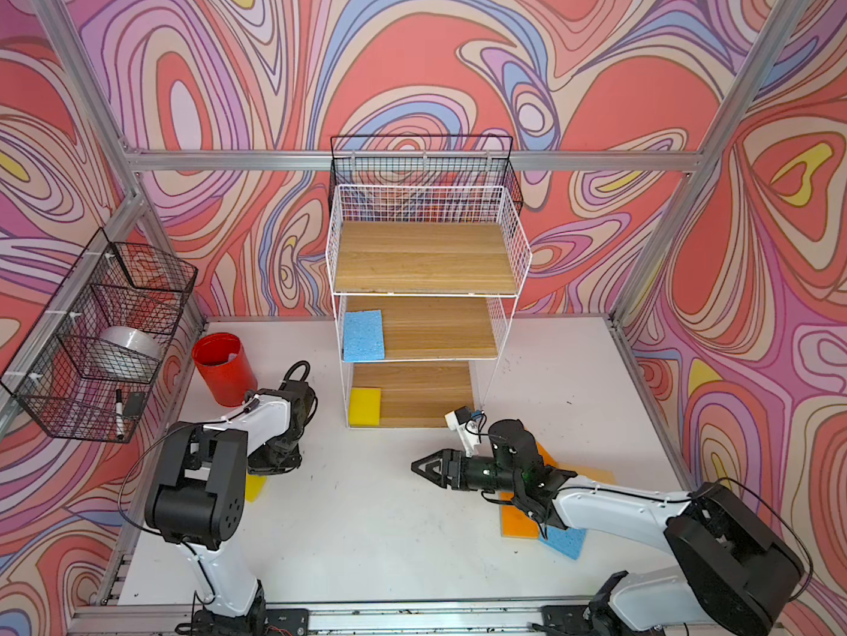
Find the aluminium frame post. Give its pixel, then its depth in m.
(783, 10), 0.740 m
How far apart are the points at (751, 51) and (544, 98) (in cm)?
35.9
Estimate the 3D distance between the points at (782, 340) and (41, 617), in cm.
129.7
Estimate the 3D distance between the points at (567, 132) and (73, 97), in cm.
95.0
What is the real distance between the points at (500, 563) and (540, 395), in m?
0.420
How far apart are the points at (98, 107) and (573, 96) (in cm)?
91.1
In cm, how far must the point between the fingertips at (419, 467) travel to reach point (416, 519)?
12.8
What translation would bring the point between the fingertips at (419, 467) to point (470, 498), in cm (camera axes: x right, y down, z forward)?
11.1, 8.4, 8.0
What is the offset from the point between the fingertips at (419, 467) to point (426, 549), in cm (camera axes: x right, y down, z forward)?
1.4, 16.4, 1.8
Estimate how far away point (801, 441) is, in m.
0.717
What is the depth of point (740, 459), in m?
0.850
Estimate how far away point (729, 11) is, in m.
0.765
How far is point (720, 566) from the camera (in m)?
0.437
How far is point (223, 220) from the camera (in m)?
1.046
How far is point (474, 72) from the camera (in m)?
0.839
